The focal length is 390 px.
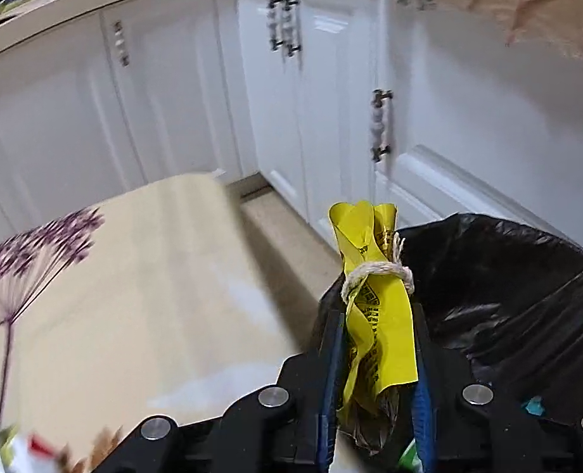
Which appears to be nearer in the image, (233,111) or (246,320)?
(246,320)

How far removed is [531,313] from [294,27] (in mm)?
634

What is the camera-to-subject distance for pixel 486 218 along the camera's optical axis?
1.058ft

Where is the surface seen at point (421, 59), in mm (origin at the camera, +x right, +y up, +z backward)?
(156, 226, -434)

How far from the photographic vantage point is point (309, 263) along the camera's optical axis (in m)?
1.02

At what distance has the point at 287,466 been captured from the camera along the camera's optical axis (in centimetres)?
6.8

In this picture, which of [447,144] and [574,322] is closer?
[574,322]

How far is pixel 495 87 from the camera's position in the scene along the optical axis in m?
0.35

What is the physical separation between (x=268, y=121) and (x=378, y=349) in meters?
0.96

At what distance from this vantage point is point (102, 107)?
89.1 cm

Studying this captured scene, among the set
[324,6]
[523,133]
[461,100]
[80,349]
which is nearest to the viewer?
[80,349]

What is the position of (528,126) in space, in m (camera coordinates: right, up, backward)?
(0.240, 0.115, -0.336)

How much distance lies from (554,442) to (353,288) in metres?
0.07

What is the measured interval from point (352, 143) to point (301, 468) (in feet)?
2.12

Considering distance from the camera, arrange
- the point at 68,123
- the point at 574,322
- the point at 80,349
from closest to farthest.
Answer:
the point at 80,349, the point at 574,322, the point at 68,123

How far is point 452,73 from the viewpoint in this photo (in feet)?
1.31

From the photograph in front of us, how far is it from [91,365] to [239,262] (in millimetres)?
105

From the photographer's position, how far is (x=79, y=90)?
828 mm

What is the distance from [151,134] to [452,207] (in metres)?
0.83

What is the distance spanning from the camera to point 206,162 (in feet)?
3.78

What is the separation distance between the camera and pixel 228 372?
6.77 inches

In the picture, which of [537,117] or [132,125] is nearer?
[537,117]

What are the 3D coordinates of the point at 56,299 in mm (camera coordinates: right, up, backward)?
(-158, -41, -221)
